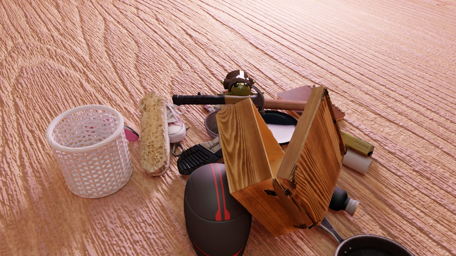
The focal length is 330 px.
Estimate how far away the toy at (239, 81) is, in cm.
127.8
